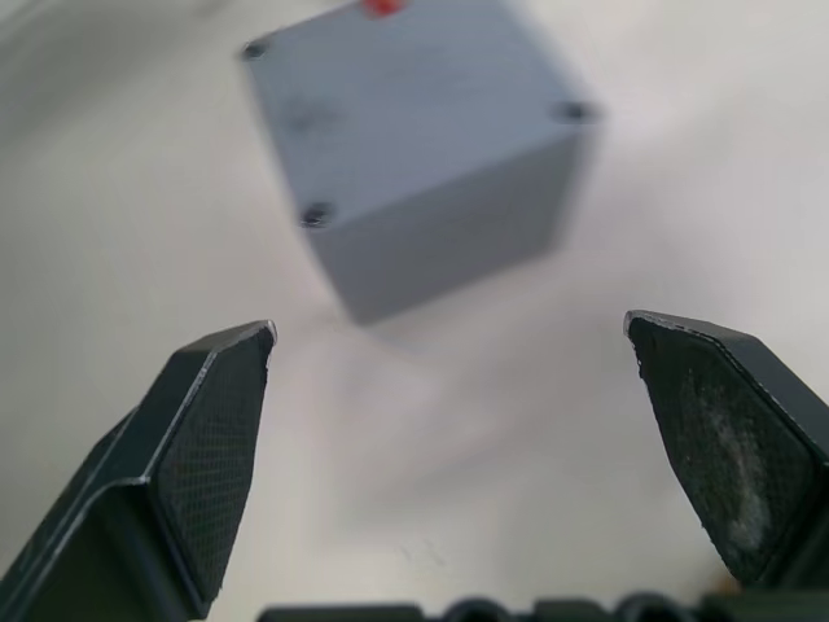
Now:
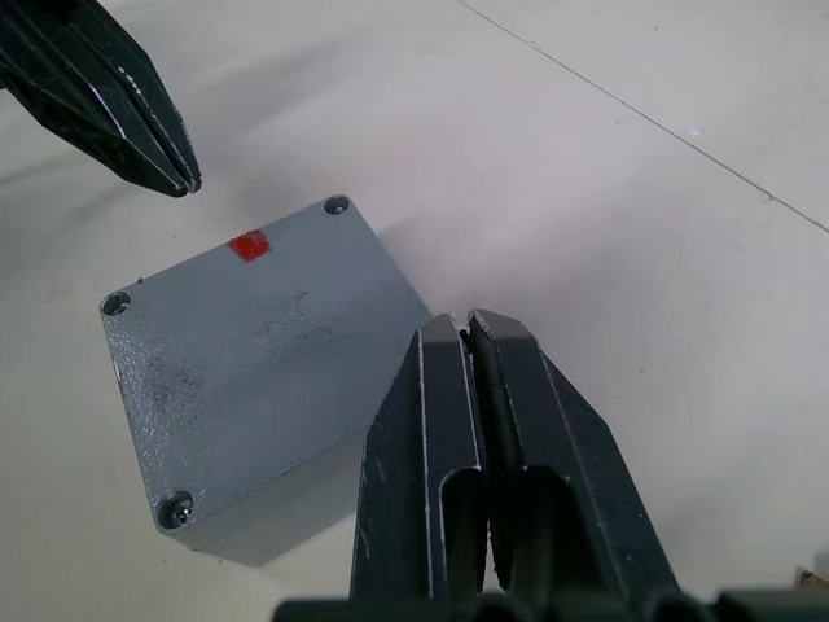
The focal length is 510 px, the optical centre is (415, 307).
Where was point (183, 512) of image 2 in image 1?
[324, 217]
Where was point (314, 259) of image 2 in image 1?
[446, 18]
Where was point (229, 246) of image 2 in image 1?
[359, 6]
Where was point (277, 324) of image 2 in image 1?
[411, 72]
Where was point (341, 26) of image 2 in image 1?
out of view
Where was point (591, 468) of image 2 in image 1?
on the gripper
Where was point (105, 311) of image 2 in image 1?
[243, 58]
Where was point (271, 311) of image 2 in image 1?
[404, 61]
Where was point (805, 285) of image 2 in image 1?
out of view
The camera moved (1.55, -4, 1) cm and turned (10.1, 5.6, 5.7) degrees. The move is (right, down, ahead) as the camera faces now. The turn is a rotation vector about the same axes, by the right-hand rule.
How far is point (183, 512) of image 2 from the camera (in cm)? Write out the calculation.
Same point in image 1: (324, 217)
Lens distortion: small
With the camera's turn undone = (324, 217) rotated by (-10.1, -5.6, -5.7) degrees = (269, 319)
Parallax in y = 319 - 512 = -193 px
Pixels from centre = 319 - 307 = 12 px
Depth = (focal length * move down - pixels from centre * move ahead) / parallax = (510 * (-4) - 12 * 1) / (-193) = (-2040 - 12) / (-193) = -2052 / (-193) = 10.6 cm
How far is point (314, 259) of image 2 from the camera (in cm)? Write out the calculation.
Same point in image 1: (446, 18)
Lens distortion: small
With the camera's turn undone = (446, 18) rotated by (-10.1, -5.6, -5.7) degrees = (373, 128)
Parallax in y = 128 - 259 = -131 px
Pixels from centre = 128 - 307 = -179 px
Depth = (focal length * move down - pixels from centre * move ahead) / parallax = (510 * (-4) - (-179) * 1) / (-131) = (-2040 - (-179)) / (-131) = -1861 / (-131) = 14.2 cm
